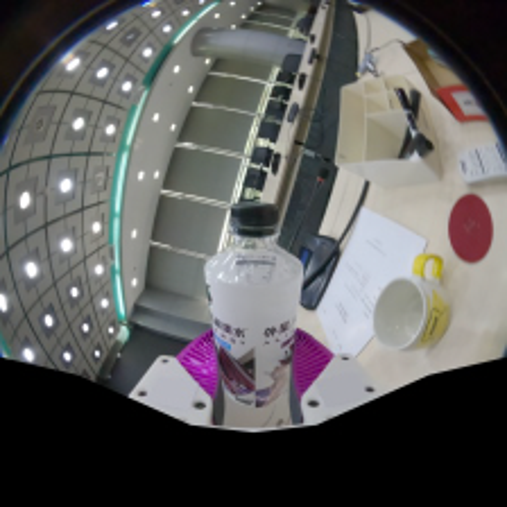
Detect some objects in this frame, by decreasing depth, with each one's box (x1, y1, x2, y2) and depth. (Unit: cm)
black office chair: [244, 167, 267, 190]; 454.3 cm
black office chair: [251, 147, 274, 167]; 445.9 cm
black office chair: [258, 120, 281, 143]; 427.9 cm
black office chair: [265, 100, 287, 122]; 416.9 cm
black office chair: [269, 86, 292, 102]; 406.5 cm
white paper sheet: [317, 208, 426, 355]; 31.2 cm
beige desk organizer: [337, 75, 439, 188]; 24.1 cm

